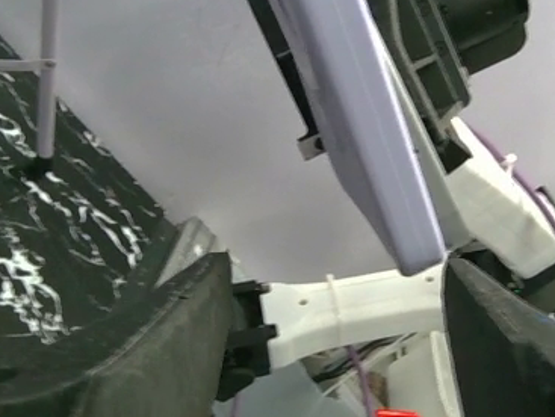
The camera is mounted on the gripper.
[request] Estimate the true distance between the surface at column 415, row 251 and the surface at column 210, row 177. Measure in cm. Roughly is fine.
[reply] Roughly 68 centimetres
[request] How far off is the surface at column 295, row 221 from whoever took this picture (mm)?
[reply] Roughly 826 millimetres
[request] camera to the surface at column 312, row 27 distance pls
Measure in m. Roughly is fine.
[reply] Roughly 0.12 metres
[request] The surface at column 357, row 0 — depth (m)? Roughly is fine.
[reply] Roughly 0.11 metres
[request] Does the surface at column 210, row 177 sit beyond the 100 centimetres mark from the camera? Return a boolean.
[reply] False
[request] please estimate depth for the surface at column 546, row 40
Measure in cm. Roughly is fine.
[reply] Roughly 66 centimetres
